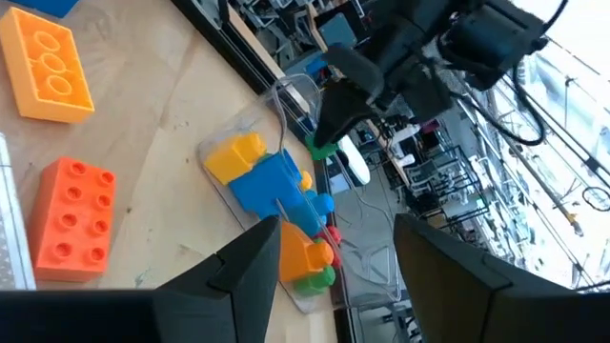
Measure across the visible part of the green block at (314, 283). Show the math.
Real size ≈ 4.6 cm
Endpoints: (297, 292), (335, 274)
Apparent size = √((335 − 297)² + (292 − 274)²) = 42 px
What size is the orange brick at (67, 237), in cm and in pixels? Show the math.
Real size ≈ 6.5 cm
Endpoints: (64, 281), (75, 160)
Apparent size = √((75 − 64)² + (281 − 160)²) = 121 px
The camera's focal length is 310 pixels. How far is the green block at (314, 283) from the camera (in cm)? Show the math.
Depth = focal length × real size / apparent size = 310 × 4.6 / 42 = 34.0 cm
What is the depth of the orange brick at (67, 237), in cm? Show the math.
Depth = focal length × real size / apparent size = 310 × 6.5 / 121 = 16.7 cm
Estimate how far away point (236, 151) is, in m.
0.294
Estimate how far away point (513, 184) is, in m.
4.330
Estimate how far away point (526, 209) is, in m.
4.243
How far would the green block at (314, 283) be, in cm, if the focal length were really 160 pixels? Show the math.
Depth = focal length × real size / apparent size = 160 × 4.6 / 42 = 17.5 cm
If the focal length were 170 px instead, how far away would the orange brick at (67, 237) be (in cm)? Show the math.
Depth = focal length × real size / apparent size = 170 × 6.5 / 121 = 9.1 cm
